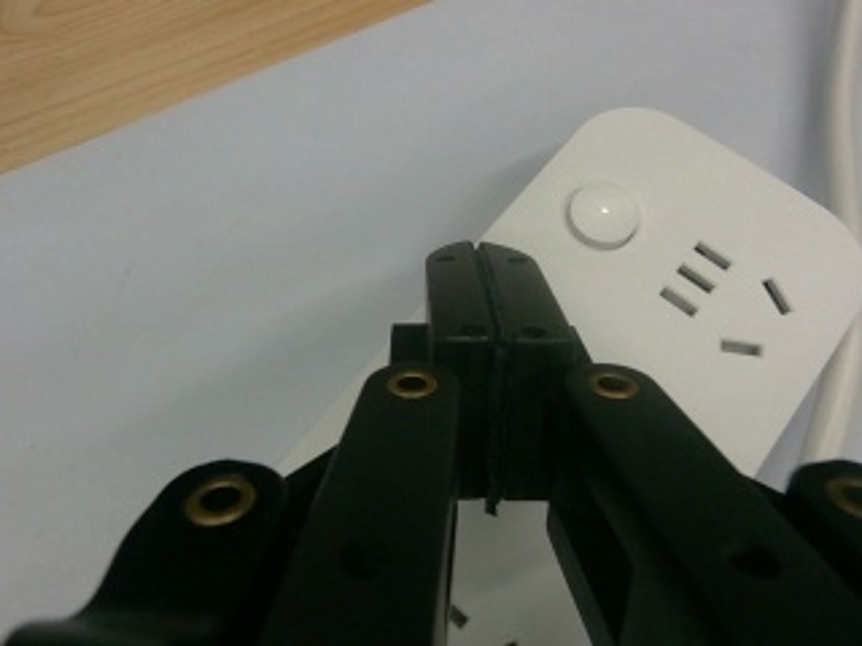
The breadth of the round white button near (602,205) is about 15 mm.
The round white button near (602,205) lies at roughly 124 mm from the camera.
